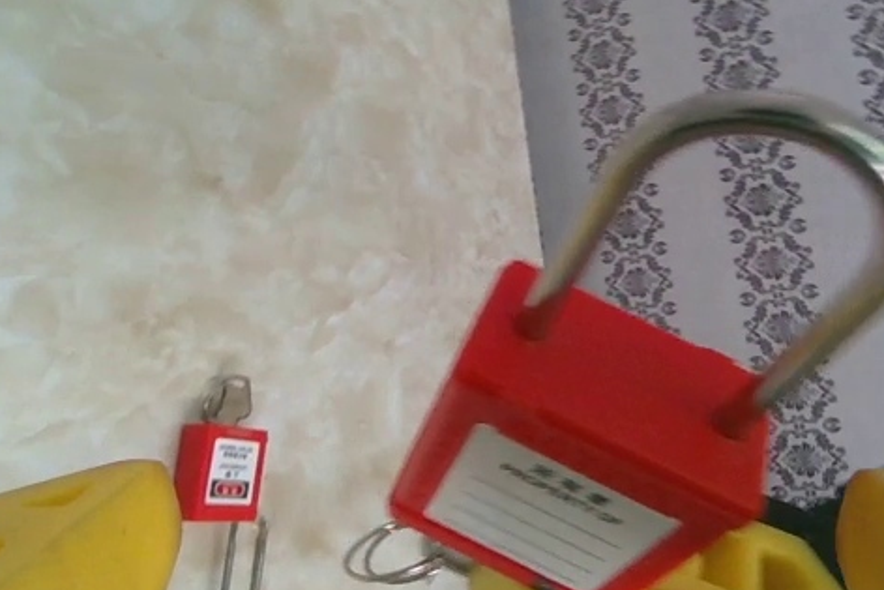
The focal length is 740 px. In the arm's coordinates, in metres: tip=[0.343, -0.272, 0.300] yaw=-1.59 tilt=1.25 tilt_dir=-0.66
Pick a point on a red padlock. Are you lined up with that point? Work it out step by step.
Red padlock: at (592, 454)
Spot straight below the gripper: (508, 503)
Gap right in the image ≈ -0.005 m (as if seen from straight overhead; perspective puts the point's pixel right of the landing spot)
Gap up in the image ≈ 0.005 m
Image right, in the arm's axes = (cos(yaw), sin(yaw)) = (cos(-1.59), sin(-1.59)) = (-0.019, -1.000)
Image up, in the arm's axes = (-sin(yaw), cos(yaw)) = (1.000, -0.019)
Move = gap right × image right + gap up × image up = -0.005 × (-0.019, -1.000) + 0.005 × (1.000, -0.019) = (0.005, 0.005) m
Goal = tip + move = (0.343, -0.272) + (0.005, 0.005) = (0.348, -0.267) m
Length of the move = √(0.005² + 0.005²) = 0.007 m
Lined up (within 0.02 m)? 0.007 < 0.02, so yes
